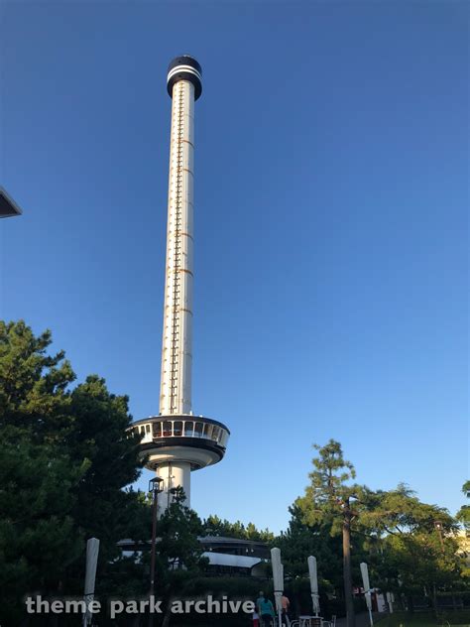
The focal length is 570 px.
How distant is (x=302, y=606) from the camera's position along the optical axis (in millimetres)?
38094

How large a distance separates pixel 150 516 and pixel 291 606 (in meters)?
15.7

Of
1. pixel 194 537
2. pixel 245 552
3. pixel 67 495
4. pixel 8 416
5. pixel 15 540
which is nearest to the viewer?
pixel 15 540

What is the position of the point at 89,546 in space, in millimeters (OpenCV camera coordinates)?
(-4921, 7877, 19297)

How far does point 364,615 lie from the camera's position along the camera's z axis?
1633 inches

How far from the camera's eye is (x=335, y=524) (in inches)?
1304

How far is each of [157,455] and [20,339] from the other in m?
31.7

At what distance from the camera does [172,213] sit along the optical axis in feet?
219

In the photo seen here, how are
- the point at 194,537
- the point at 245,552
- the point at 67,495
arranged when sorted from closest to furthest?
the point at 67,495, the point at 194,537, the point at 245,552

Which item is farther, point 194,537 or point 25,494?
point 194,537

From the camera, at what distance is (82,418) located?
25469mm

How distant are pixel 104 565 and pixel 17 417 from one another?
7494mm

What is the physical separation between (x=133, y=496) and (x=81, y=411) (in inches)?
205

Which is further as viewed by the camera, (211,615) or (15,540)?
(211,615)

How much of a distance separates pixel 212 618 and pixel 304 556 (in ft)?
27.1

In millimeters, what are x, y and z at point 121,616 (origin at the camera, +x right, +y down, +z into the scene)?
(-4971, 13262, 24938)

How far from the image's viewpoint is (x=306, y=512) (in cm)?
3400

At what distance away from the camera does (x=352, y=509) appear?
33.4 metres

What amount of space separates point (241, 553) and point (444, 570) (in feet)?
60.3

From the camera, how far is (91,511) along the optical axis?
80.4ft

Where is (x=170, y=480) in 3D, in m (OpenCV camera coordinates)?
(-6.20, 15.94, 54.34)

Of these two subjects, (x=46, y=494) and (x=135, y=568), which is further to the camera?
(x=135, y=568)

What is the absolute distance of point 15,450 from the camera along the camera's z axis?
1661cm
